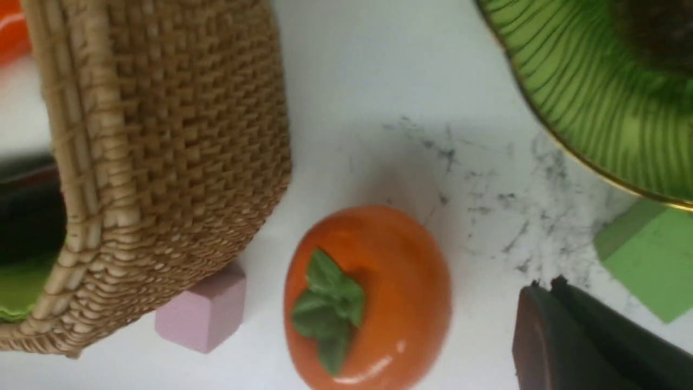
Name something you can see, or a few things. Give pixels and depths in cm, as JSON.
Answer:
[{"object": "dark eggplant", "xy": [25, 216], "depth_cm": 24.3}, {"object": "orange persimmon", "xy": [367, 293], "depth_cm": 19.5}]

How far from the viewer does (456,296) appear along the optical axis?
25.1cm

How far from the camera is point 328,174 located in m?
0.26

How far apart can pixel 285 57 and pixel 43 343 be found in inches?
6.59

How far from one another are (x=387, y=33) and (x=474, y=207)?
9.3 centimetres

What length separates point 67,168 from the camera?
0.15m

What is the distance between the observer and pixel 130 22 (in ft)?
0.53

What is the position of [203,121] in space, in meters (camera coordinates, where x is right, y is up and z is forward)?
(-0.061, 0.033, 0.196)

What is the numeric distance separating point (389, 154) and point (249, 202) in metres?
0.07

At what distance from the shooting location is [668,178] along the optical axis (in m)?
0.18

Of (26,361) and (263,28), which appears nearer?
(263,28)

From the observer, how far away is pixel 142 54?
0.542 ft

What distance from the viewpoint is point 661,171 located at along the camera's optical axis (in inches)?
7.14

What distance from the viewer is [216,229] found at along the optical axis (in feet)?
0.70

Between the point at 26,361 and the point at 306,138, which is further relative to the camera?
the point at 26,361

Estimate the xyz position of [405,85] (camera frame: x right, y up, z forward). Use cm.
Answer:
(2.4, 5.7, 23.7)

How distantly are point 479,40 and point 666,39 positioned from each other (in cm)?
8.0

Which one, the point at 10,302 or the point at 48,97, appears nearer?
the point at 48,97
